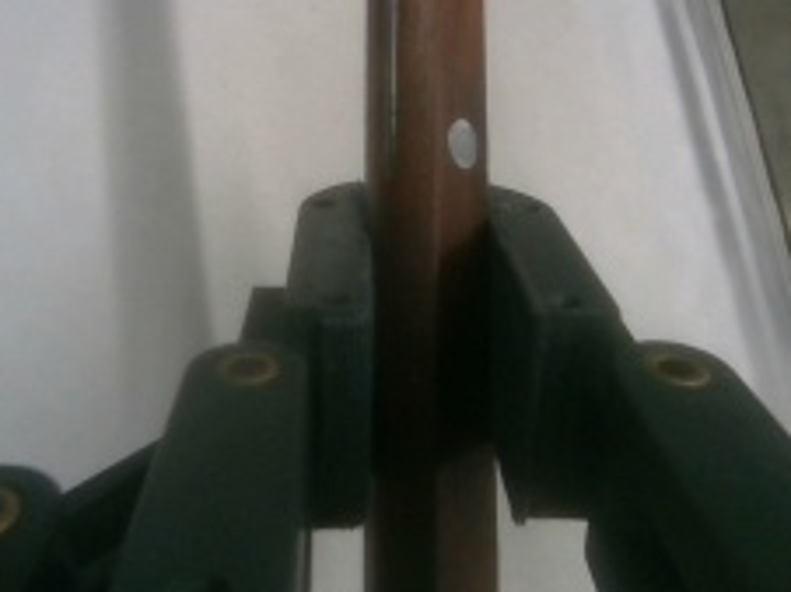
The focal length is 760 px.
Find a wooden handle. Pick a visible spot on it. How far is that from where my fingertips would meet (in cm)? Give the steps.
Where the fingertips would meet: pixel (412, 241), depth ≈ 11.2 cm
Wooden handle: pixel (432, 520), depth ≈ 7.1 cm
Ahead = object depth − fingertip depth = 7.1 − 11.2 = -4.1 cm
Right of the fingertips ≈ -0.1 cm
Down from the fingertips ≈ 2.4 cm
Straight-line distance = √(ahead² + right² + down²) = √((-4.1)² + (-0.1)² + 2.4²) = 4.8 cm
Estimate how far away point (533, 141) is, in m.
0.18
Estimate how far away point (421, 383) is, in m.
0.07
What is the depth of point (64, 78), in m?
0.13
